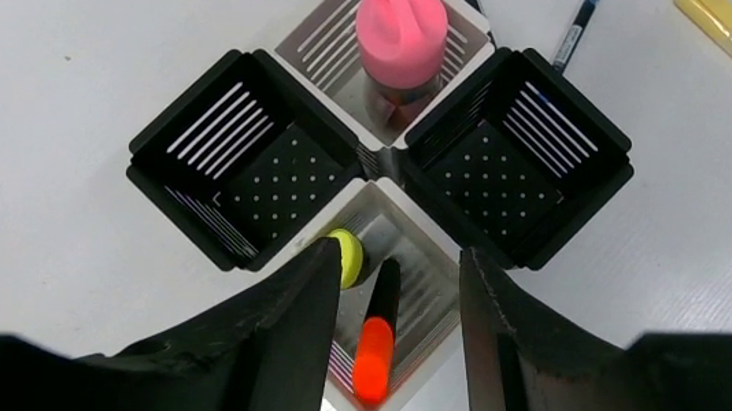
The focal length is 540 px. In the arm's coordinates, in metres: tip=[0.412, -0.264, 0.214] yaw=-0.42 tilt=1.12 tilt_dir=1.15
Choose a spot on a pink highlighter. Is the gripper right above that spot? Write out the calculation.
Pink highlighter: pixel (402, 29)
Going straight down, the gripper lands at: (403, 294)
Offset right in the picture: about -0.002 m
Offset up in the picture: about 0.104 m
Picture right, in the arm's axes = (cos(yaw), sin(yaw)) = (cos(-0.42), sin(-0.42)) = (0.913, -0.408)
Picture up, in the arm's axes = (-sin(yaw), cos(yaw)) = (0.408, 0.913)
Move = offset right * picture right + offset up * picture up = -0.002 * (0.913, -0.408) + 0.104 * (0.408, 0.913) = (0.041, 0.096) m
Goal = tip + move = (0.412, -0.264) + (0.041, 0.096) = (0.453, -0.168) m
Distance to move = sqrt(0.041^2 + 0.096^2) = 0.104 m
Lined up (within 0.02 m)? 0.104 >= 0.02, so no
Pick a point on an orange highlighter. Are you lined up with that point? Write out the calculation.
Orange highlighter: pixel (374, 348)
Going straight down, the gripper lands at: (403, 294)
Offset right in the picture: about -0.012 m
Offset up in the picture: about -0.029 m
Picture right, in the arm's axes = (cos(yaw), sin(yaw)) = (cos(-0.42), sin(-0.42)) = (0.913, -0.408)
Picture up, in the arm's axes = (-sin(yaw), cos(yaw)) = (0.408, 0.913)
Move = offset right * picture right + offset up * picture up = -0.012 * (0.913, -0.408) + (-0.029) * (0.408, 0.913) = (-0.023, -0.022) m
Goal = tip + move = (0.412, -0.264) + (-0.023, -0.022) = (0.389, -0.286) m
Distance to move = sqrt((-0.023)^2 + (-0.022)^2) = 0.032 m
Lined up (within 0.02 m)? 0.032 >= 0.02, so no
